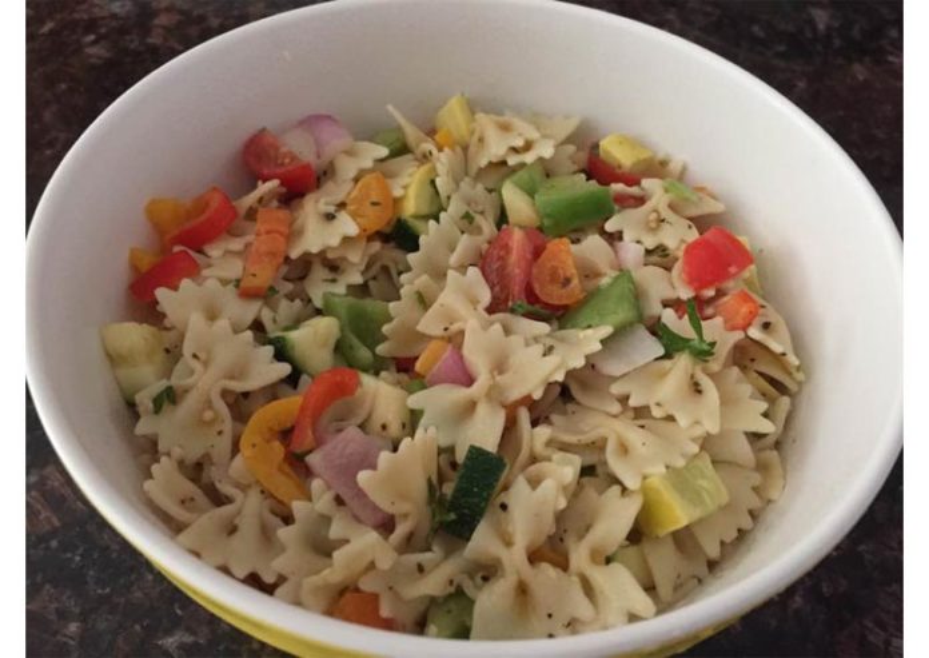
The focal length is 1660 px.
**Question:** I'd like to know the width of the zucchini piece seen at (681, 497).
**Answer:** About 0.5 inches.

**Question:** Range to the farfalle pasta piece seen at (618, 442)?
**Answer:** About 16.6 inches.

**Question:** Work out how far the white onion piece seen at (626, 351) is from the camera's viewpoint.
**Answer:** About 17.3 inches.

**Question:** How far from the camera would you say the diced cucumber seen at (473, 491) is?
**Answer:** About 15.9 inches.

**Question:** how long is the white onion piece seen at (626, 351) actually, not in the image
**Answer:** About 0.7 inches.

